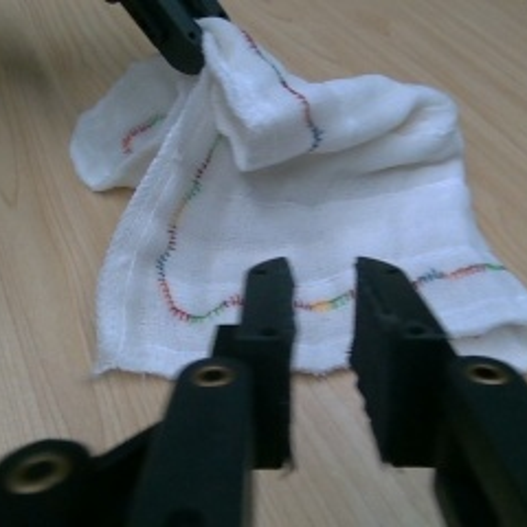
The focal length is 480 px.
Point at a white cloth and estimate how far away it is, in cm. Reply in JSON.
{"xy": [262, 196], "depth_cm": 21.9}
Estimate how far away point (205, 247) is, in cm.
21.4
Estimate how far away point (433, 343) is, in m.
0.075
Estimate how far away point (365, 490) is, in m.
0.170
